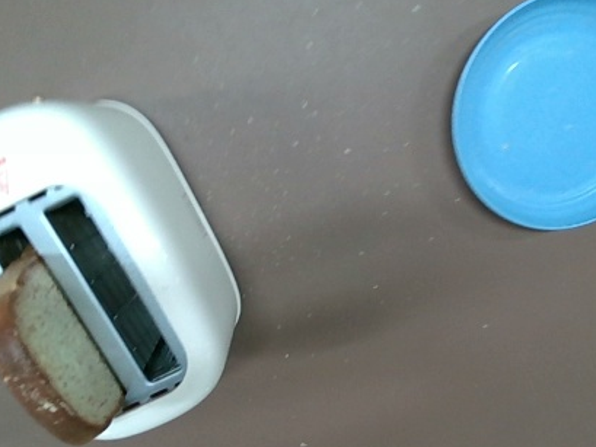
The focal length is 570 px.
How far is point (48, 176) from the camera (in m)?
0.33
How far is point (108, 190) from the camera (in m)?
0.34
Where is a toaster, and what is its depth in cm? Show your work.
Pixel: (76, 181)
Edge pixels: (2, 111), (176, 416)
Apparent span = sqrt((176 - 2)^2 + (416 - 111)^2) = 351 px
Physical span ≈ 21.8 cm
Distance = focal length * physical span / apparent span = 570 * 21.8 / 351 = 35.4 cm
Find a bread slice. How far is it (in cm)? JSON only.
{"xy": [41, 351], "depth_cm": 30.6}
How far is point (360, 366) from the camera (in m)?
0.56
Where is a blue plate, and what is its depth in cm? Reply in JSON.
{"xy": [566, 112], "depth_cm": 49.4}
